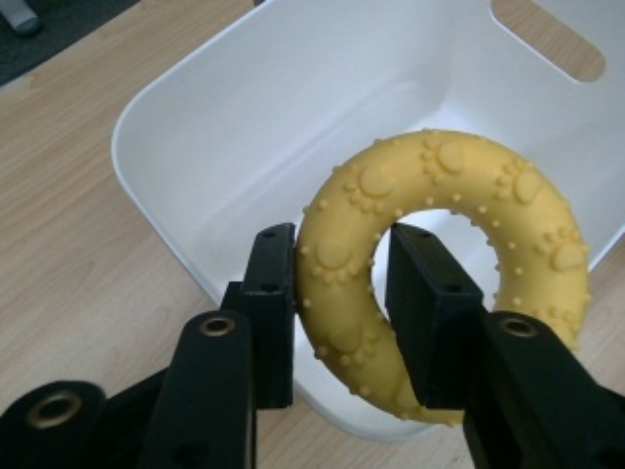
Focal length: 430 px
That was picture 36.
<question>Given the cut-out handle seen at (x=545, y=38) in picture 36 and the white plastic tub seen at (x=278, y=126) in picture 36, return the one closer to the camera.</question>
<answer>The white plastic tub sits closer.</answer>
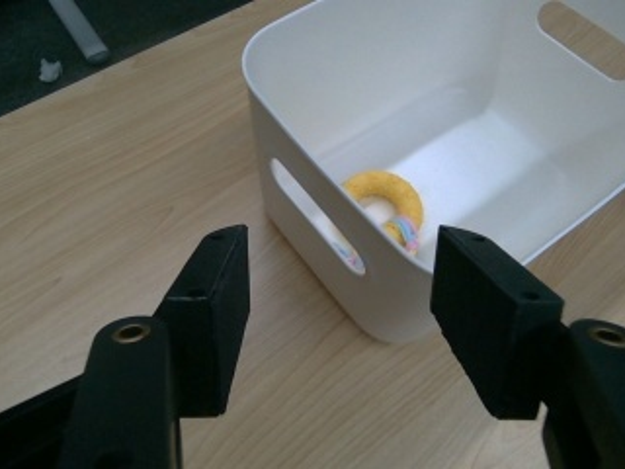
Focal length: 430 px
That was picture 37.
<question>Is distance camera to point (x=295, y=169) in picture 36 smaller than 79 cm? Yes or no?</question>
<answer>Yes</answer>
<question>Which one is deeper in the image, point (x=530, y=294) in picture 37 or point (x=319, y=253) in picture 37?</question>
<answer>Point (x=319, y=253) in picture 37.</answer>
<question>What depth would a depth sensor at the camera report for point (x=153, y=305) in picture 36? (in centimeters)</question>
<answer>That's 30 cm.</answer>
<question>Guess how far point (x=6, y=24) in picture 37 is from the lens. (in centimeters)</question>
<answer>Depth: 132 cm.</answer>
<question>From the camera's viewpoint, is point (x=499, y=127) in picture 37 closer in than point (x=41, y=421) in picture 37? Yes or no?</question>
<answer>No</answer>
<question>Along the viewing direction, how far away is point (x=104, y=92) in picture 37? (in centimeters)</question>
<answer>Somewhere near 40 cm.</answer>
